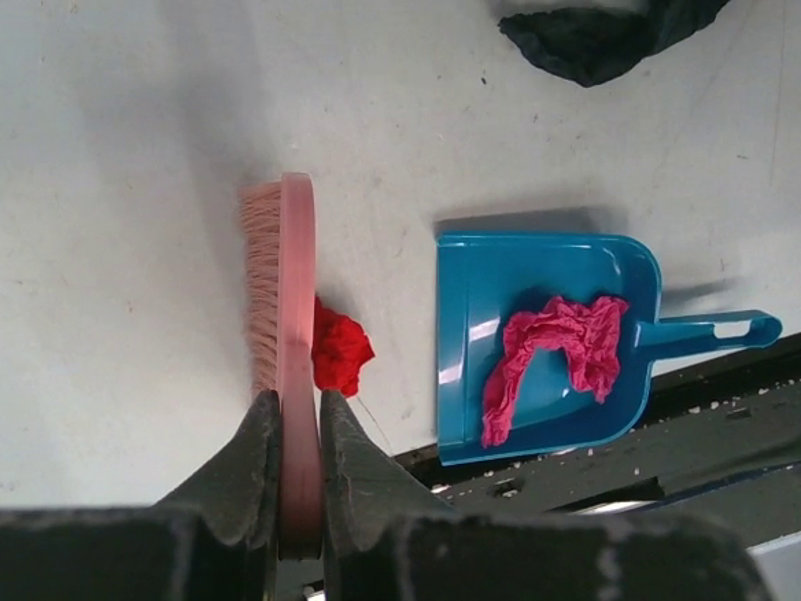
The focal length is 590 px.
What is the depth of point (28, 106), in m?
0.243
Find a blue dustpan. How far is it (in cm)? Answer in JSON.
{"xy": [502, 270], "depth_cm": 30.4}
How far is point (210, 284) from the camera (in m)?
0.280
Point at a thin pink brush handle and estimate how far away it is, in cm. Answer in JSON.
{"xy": [301, 469], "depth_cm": 9.6}
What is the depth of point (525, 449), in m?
0.332
